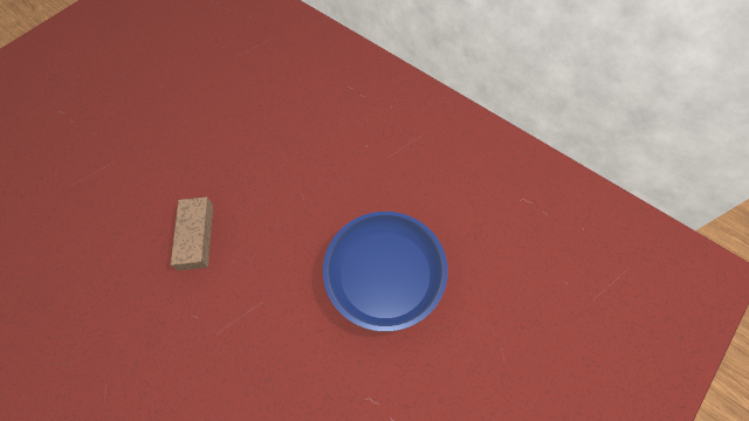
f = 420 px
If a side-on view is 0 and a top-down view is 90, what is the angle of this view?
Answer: 64 degrees
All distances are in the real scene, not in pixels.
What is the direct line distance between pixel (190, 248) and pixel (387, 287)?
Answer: 0.24 m
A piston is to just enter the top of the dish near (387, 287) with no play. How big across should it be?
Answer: 0.13 m
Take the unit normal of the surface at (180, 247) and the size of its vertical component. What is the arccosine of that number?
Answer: 0 degrees
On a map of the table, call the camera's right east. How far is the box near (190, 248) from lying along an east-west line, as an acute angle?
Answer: 84 degrees
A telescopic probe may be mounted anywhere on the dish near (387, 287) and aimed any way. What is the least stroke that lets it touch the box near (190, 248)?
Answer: 0.14 m
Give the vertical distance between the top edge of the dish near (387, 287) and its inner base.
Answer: 0.02 m
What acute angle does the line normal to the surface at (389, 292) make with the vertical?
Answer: 0 degrees
